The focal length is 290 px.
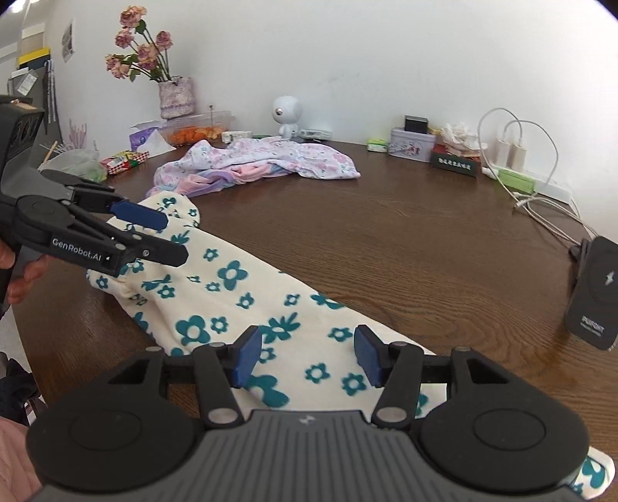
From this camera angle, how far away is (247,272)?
23.9 cm

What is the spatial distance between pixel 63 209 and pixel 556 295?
0.45 metres

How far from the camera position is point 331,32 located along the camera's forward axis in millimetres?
579

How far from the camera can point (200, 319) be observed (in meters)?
0.20

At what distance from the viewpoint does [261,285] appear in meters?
0.23

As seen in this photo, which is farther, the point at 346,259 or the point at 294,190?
the point at 294,190

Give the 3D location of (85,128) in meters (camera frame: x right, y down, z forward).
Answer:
(-1.753, -1.048, 1.582)

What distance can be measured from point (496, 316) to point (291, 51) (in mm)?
811

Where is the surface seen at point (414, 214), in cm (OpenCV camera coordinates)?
(14.4, -6.5, 37.3)

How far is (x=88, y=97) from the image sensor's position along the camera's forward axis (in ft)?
4.51

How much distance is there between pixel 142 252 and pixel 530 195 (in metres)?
0.65

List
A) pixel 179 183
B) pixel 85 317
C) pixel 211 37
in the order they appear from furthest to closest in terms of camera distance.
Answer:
pixel 211 37, pixel 179 183, pixel 85 317

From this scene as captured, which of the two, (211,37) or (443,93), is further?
(211,37)

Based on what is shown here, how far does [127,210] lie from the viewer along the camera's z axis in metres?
0.21

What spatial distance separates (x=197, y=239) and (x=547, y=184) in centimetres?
67.3

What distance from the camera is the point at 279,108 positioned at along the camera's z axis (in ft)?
2.19

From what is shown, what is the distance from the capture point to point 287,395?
0.494 feet

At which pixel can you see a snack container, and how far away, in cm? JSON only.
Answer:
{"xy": [197, 129], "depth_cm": 81.2}
